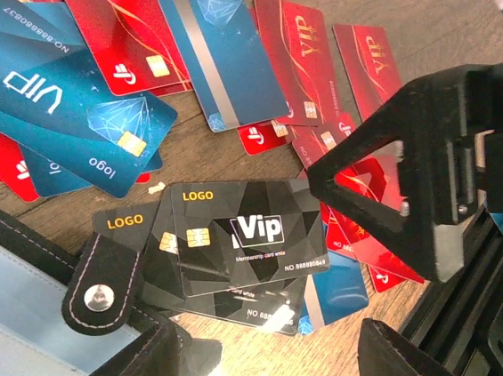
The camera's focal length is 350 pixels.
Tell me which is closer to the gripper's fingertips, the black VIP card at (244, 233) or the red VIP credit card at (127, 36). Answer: black VIP card
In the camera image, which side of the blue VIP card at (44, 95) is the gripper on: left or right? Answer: right
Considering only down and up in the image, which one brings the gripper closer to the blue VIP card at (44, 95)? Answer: up
